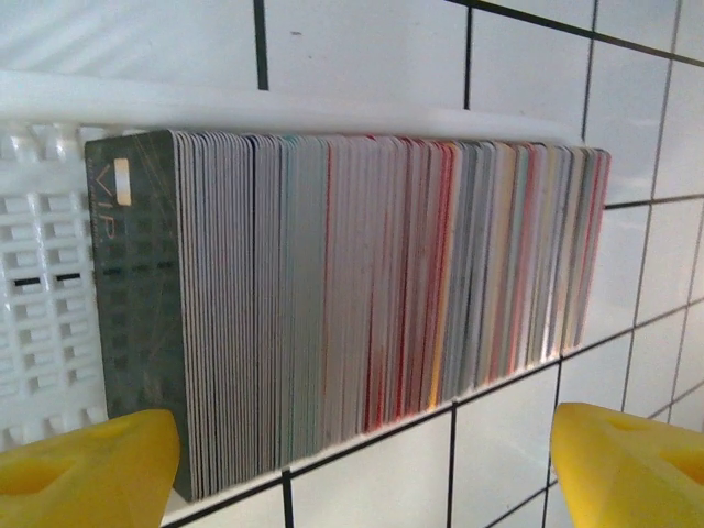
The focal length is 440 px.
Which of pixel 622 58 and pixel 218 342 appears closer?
pixel 218 342

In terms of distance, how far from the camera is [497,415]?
25.8 cm

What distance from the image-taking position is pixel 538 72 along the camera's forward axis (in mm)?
223

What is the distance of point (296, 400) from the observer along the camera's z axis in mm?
110

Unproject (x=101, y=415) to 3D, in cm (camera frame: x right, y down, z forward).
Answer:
(-7.9, 4.6, 13.6)

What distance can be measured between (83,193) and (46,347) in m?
0.05

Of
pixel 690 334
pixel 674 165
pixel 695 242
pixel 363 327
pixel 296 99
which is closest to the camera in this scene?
pixel 363 327

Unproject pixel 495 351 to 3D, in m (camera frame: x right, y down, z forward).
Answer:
(0.051, 0.029, 0.152)

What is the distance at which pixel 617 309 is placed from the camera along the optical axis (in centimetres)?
31.9

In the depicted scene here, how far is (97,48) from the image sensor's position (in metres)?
0.12

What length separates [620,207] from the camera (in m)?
0.29

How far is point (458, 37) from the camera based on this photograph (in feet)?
0.62

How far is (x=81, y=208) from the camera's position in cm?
12.3

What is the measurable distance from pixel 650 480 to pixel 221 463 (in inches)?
3.35

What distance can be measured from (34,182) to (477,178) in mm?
125

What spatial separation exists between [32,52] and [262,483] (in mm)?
164

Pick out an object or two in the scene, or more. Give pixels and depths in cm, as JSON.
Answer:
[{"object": "credit cards", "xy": [352, 297], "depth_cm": 11.4}]

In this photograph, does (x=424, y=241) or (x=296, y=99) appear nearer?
(x=424, y=241)
